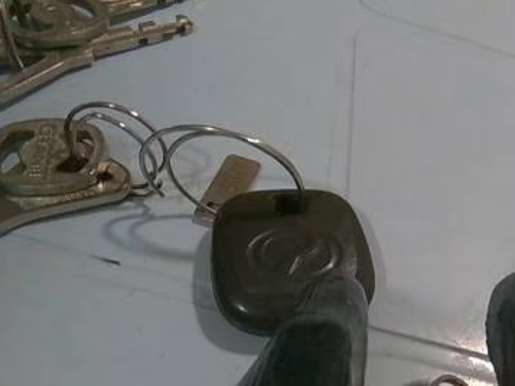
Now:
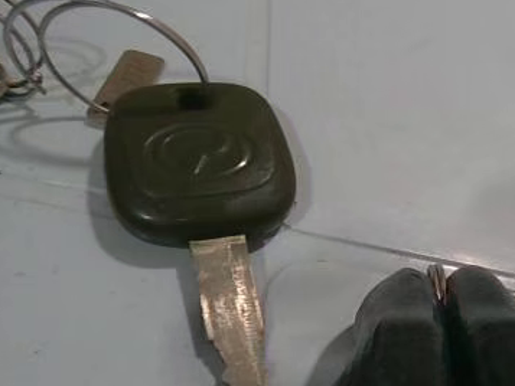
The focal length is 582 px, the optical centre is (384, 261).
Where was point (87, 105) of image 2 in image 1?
[195, 205]
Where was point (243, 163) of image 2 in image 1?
[330, 265]
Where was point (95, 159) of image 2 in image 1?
[201, 254]
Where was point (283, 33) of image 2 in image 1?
[363, 142]
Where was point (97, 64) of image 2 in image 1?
[204, 166]
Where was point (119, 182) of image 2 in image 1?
[223, 279]
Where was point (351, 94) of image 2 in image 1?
[422, 199]
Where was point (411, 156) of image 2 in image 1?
[475, 259]
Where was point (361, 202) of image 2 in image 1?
[430, 302]
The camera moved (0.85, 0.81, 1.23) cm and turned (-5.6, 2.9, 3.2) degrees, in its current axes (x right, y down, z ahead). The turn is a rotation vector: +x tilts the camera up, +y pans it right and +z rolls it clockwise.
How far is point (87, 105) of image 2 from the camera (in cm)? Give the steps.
Match in image 1: (195, 205)
Lens distortion: small
Without the rotation = (195, 205) rotated by (5.6, -2.9, -3.2) degrees = (154, 157)
Shift in x = 154 - 87 = 67 px
Pixels from centre = 154 - 384 = -230 px
Depth = (focal length · move right - pixels from centre · move ahead) / shift = (582 · 0.85 - (-230) · 1.23) / 67 = (494.7 - (-282.9)) / 67 = 777.6 / 67 = 11.6 cm
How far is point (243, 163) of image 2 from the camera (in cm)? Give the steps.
Match in image 1: (330, 265)
Lens distortion: small
Without the rotation = (330, 265) rotated by (5.6, -2.9, -3.2) degrees = (299, 212)
Shift in x = 299 - 243 = 56 px
Pixels from centre = 299 - 384 = -85 px
Depth = (focal length · move right - pixels from centre · move ahead) / shift = (582 · 0.85 - (-85) · 1.23) / 56 = (494.7 - (-104.55)) / 56 = 599.25 / 56 = 10.7 cm
